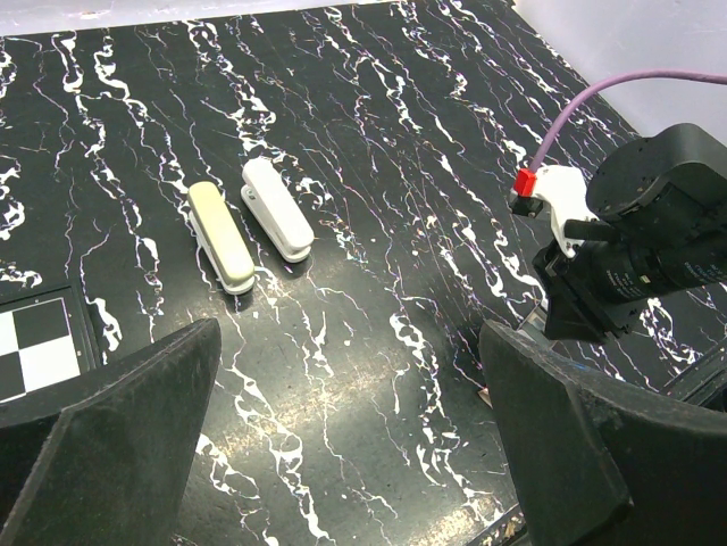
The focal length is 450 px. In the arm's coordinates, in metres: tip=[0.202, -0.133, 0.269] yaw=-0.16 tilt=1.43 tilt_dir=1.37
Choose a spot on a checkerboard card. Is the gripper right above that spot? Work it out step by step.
Checkerboard card: pixel (43, 344)
Spot straight below the gripper: (275, 458)
Offset right in the picture: about -0.189 m
Offset up in the picture: about 0.072 m
Picture right, in the arm's axes = (cos(yaw), sin(yaw)) = (cos(-0.16), sin(-0.16)) = (0.987, -0.159)
Picture up, in the arm's axes = (-sin(yaw), cos(yaw)) = (0.159, 0.987)
Move = offset right * picture right + offset up * picture up = -0.189 * (0.987, -0.159) + 0.072 * (0.159, 0.987) = (-0.175, 0.101) m
Target = tip + move = (0.202, -0.133) + (-0.175, 0.101) = (0.027, -0.032) m
Length of the move = sqrt((-0.175)^2 + 0.101^2) = 0.202 m
Lined up (within 0.02 m)? 0.202 >= 0.02, so no
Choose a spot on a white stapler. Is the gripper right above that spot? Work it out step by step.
White stapler: pixel (266, 196)
Spot straight below the gripper: (275, 458)
Offset right in the picture: about -0.035 m
Offset up in the picture: about 0.229 m
Picture right, in the arm's axes = (cos(yaw), sin(yaw)) = (cos(-0.16), sin(-0.16)) = (0.987, -0.159)
Picture up, in the arm's axes = (-sin(yaw), cos(yaw)) = (0.159, 0.987)
Move = offset right * picture right + offset up * picture up = -0.035 * (0.987, -0.159) + 0.229 * (0.159, 0.987) = (0.002, 0.232) m
Target = tip + move = (0.202, -0.133) + (0.002, 0.232) = (0.204, 0.099) m
Length of the move = sqrt(0.002^2 + 0.232^2) = 0.232 m
Lined up (within 0.02 m)? 0.232 >= 0.02, so no
